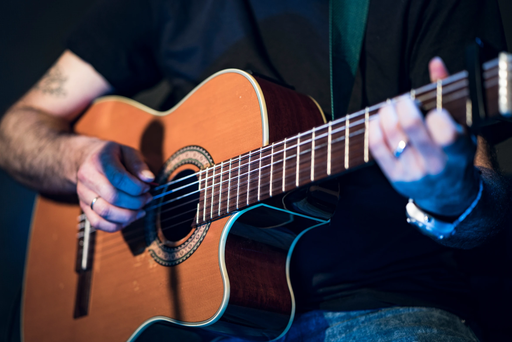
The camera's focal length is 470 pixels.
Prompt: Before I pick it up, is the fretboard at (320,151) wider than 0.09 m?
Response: no

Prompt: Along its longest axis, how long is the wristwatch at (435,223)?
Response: approximately 0.068 m

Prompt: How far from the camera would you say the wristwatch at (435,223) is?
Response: approximately 0.445 m

